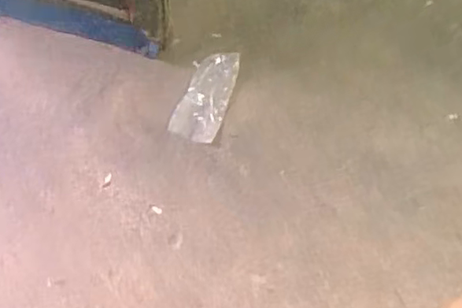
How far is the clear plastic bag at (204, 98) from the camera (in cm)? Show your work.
Endpoints: (228, 52), (190, 142)
Real span: about 20.1 cm
Apparent span = sqrt((228 - 190)^2 + (142 - 52)^2) = 98 px
Focal length: about 600 px
Depth = focal length * real span / apparent span = 600 * 20.1 / 98 = 123.1 cm
